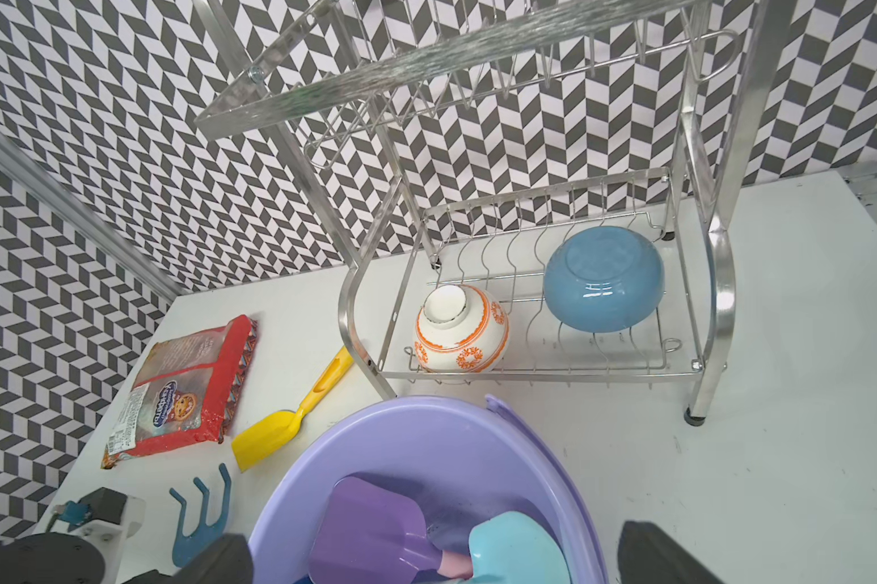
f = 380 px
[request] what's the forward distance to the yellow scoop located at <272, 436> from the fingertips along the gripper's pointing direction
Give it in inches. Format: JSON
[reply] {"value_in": 12.5}
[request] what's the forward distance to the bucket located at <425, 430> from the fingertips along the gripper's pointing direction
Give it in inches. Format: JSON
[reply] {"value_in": 6.1}
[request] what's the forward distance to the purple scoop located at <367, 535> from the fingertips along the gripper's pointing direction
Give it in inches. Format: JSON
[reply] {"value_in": 5.1}
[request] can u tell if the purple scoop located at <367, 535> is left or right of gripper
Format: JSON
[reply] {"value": "left"}
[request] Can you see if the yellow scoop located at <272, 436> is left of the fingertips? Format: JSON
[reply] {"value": true}
